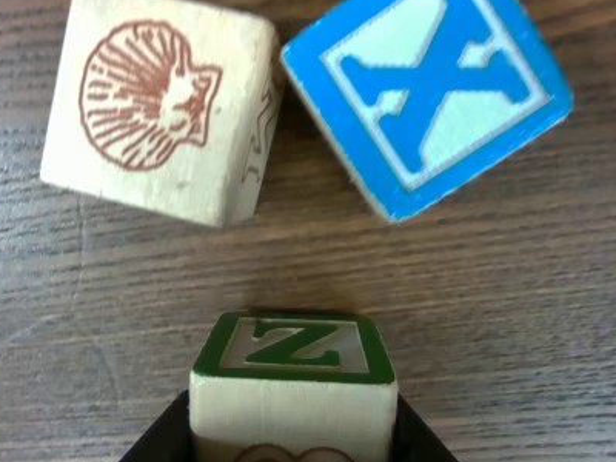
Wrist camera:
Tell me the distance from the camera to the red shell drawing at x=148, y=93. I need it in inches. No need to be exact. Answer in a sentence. Relative to the camera, the red shell drawing at x=148, y=93 sits at a depth of 3in.
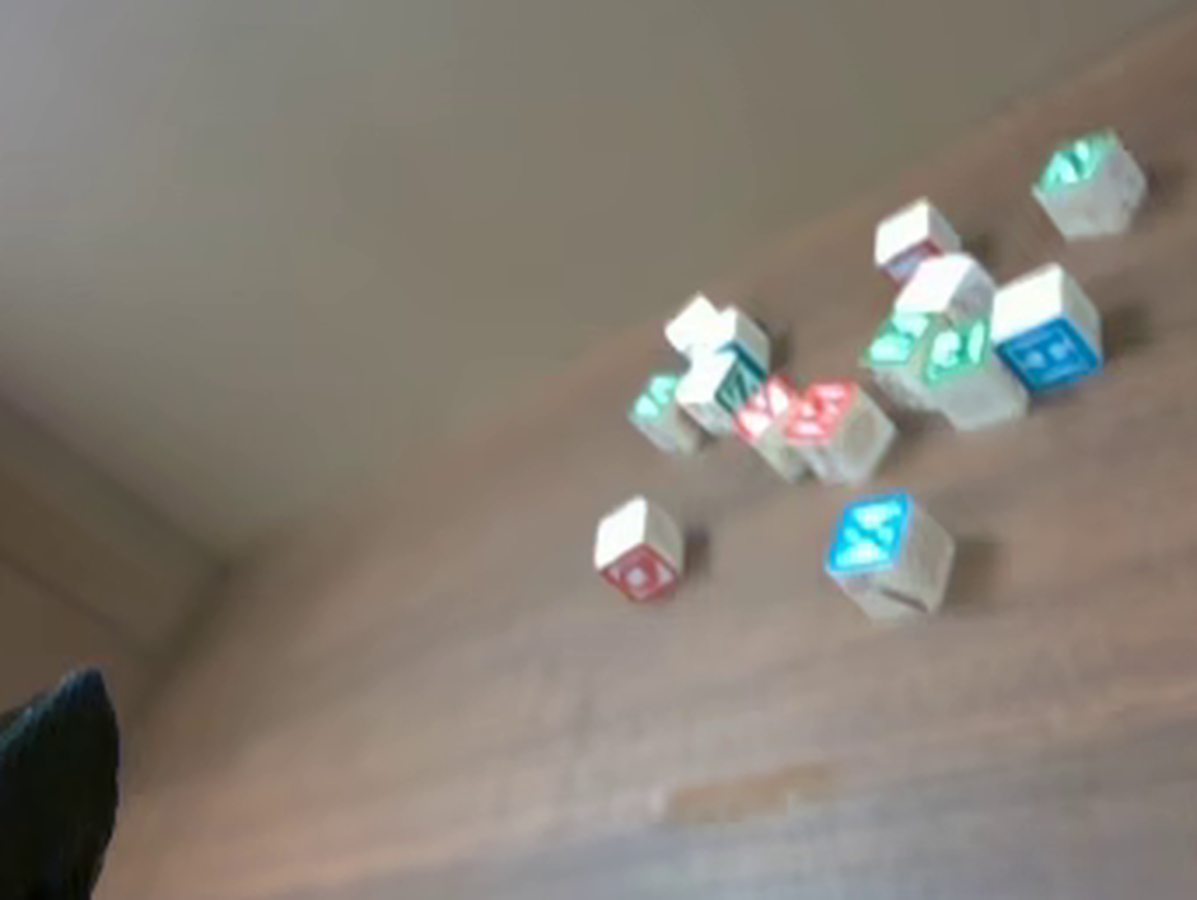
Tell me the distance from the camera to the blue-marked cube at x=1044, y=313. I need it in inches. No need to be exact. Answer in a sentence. Relative to the camera, the blue-marked cube at x=1044, y=313 sits at a depth of 17in.
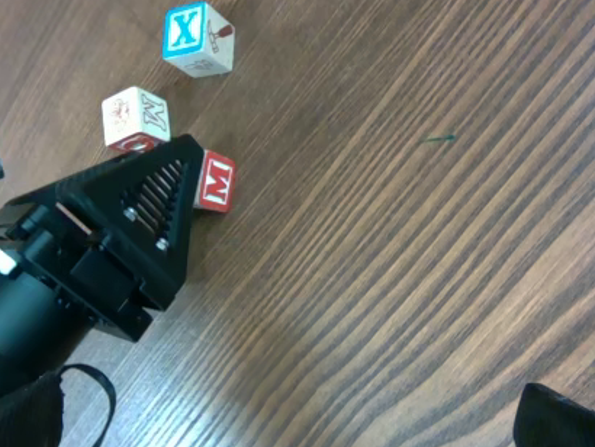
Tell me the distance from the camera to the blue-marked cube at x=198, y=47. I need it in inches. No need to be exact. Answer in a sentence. Relative to the camera, the blue-marked cube at x=198, y=47 sits at a depth of 10in.
